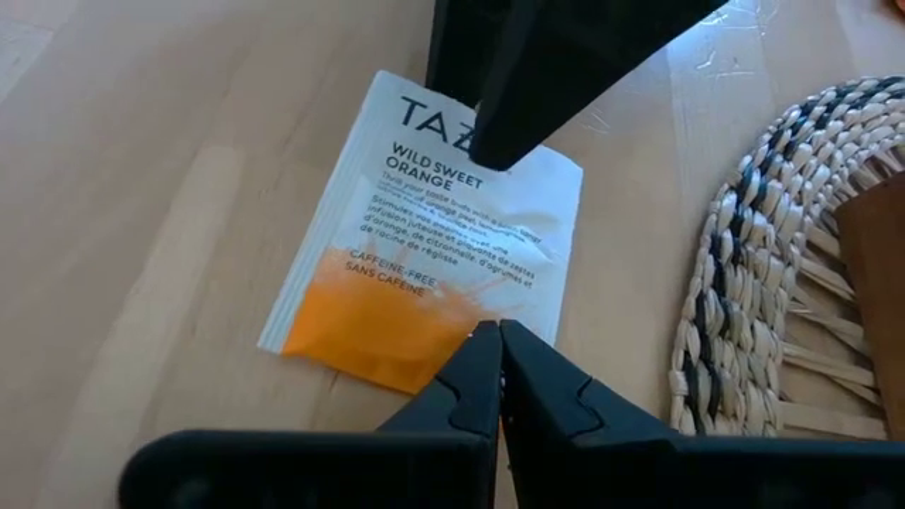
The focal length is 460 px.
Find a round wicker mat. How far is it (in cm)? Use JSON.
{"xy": [748, 283], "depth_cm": 13.4}
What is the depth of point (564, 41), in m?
0.096
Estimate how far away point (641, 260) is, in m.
0.132
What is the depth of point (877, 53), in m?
0.203
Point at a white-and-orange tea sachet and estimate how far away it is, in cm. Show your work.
Location: (430, 232)
Opposite edges: (317, 206), (559, 312)
Span in the image = √((559 − 317)² + (312 − 206)²) = 264 px
True span ≈ 6.8 cm
Distance = focal length × true span ÷ span in the image = 460 × 6.8 ÷ 264 = 11.8 cm
